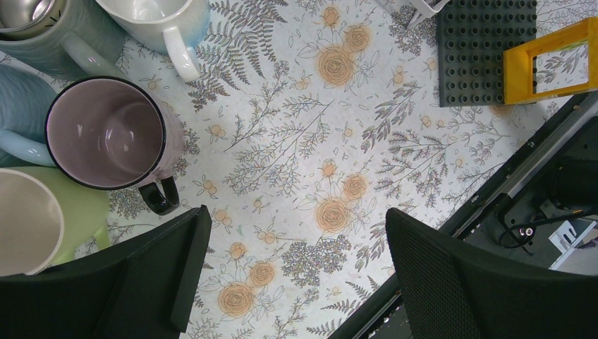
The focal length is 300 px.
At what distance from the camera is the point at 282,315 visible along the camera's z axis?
355 mm

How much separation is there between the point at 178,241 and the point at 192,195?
0.232m

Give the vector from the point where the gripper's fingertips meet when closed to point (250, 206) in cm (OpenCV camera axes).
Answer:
(-5.4, 1.9, 19.3)

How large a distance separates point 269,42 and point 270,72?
3.3 centimetres

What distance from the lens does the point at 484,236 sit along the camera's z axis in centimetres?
38.8

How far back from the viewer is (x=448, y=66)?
0.360m

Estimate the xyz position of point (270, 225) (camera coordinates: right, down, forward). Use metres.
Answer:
(-0.034, 0.060, 0.347)

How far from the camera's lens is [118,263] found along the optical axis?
7.8cm

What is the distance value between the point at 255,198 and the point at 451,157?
246 mm

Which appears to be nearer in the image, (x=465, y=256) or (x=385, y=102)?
(x=465, y=256)

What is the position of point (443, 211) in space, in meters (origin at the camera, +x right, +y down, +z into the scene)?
(0.179, 0.049, 0.379)

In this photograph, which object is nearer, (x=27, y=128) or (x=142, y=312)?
(x=142, y=312)

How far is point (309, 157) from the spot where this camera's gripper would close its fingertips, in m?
0.204

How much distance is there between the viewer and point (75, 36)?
9.41 inches

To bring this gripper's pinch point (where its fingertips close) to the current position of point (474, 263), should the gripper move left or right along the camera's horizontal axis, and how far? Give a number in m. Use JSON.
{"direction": "right", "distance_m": 0.047}

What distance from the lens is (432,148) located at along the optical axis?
1.220 feet

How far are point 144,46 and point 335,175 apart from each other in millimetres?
248

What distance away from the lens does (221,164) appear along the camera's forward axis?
33.4 centimetres

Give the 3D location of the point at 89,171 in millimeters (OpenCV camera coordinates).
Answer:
(-179, -1, 255)

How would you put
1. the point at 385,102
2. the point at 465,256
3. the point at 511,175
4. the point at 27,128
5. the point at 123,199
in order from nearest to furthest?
the point at 465,256 < the point at 27,128 < the point at 123,199 < the point at 385,102 < the point at 511,175

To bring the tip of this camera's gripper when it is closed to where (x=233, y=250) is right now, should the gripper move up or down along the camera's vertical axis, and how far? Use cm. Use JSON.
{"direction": "down", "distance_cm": 6.9}

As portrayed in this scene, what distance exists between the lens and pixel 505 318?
62 millimetres

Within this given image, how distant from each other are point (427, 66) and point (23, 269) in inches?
17.11

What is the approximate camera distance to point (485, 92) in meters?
0.369

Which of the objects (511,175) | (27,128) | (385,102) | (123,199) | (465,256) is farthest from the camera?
(511,175)

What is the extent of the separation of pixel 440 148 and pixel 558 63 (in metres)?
0.199

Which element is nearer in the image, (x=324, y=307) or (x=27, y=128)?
(x=27, y=128)
